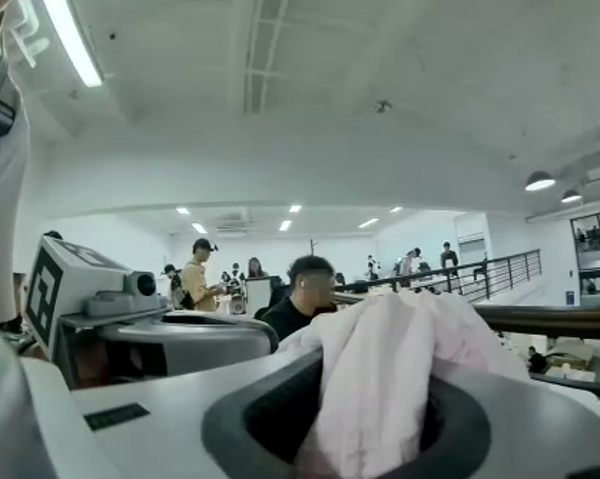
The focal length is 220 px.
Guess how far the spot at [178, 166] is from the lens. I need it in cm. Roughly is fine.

241 centimetres

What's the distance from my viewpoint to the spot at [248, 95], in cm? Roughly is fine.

228 centimetres

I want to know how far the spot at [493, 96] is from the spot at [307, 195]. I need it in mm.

2972 millimetres

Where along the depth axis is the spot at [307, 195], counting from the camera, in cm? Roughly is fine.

269 centimetres

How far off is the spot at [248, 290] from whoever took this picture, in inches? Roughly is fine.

88 inches

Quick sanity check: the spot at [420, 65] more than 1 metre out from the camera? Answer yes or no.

yes

